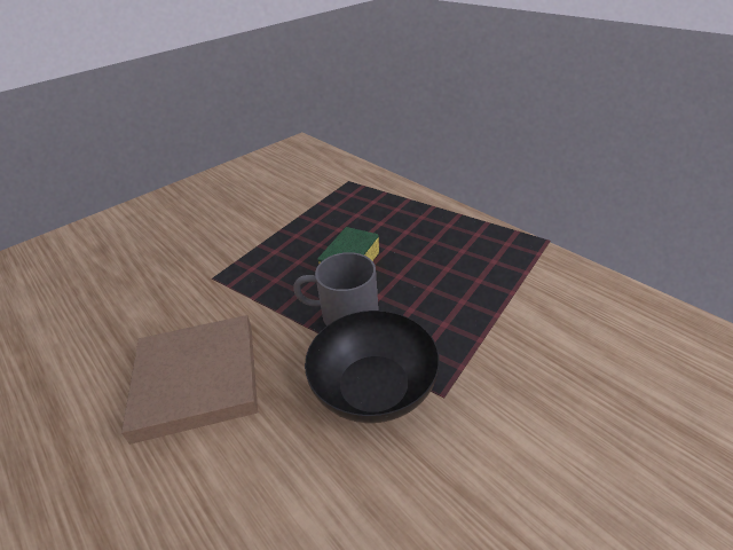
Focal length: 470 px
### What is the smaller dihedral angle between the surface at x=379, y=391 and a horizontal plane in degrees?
0 degrees.

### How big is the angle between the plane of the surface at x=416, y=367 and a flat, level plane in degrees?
37 degrees.

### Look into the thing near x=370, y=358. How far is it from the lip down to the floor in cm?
5 centimetres.

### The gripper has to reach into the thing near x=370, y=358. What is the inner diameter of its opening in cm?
16 centimetres.

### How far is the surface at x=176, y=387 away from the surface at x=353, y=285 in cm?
28 centimetres.

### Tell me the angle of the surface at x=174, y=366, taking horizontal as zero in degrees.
0 degrees.

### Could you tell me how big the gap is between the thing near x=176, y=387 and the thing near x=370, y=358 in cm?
7 centimetres.

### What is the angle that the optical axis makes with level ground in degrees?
40 degrees.

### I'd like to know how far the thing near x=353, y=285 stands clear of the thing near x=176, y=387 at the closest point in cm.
7 centimetres.

